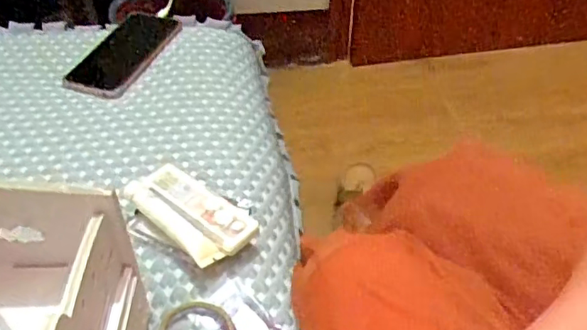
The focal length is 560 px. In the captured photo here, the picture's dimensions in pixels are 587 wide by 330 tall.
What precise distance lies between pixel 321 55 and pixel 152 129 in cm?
100.6

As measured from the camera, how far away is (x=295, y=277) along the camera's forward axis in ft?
1.562

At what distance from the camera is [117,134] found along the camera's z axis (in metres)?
0.584

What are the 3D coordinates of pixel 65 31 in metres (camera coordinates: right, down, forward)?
(-0.291, -0.170, 0.720)

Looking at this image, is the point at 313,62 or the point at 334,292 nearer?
the point at 334,292

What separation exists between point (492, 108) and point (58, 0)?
1.027 meters

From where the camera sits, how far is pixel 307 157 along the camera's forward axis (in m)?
1.273

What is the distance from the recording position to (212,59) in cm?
67.9

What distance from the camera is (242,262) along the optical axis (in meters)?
0.469

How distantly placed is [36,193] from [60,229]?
0.112 feet

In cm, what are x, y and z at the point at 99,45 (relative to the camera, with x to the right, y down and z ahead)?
(-24.0, -14.7, 69.5)

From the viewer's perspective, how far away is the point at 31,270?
0.393 metres

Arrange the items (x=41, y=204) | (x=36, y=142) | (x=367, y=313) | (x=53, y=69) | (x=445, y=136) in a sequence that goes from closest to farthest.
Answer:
(x=41, y=204), (x=367, y=313), (x=36, y=142), (x=53, y=69), (x=445, y=136)

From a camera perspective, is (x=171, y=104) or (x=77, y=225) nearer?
(x=77, y=225)

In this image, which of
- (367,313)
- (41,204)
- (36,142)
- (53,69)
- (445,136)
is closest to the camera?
(41,204)

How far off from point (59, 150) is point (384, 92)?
110.8 cm

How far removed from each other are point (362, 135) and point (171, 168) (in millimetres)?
1038

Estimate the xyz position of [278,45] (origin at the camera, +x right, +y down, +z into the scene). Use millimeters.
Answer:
(-40, -317, 1492)

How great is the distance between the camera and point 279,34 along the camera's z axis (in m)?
1.466

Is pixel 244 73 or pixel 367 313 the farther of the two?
pixel 244 73

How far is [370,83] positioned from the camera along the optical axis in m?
1.546

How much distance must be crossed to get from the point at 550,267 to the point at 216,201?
291 mm

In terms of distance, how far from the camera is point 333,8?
139.6cm
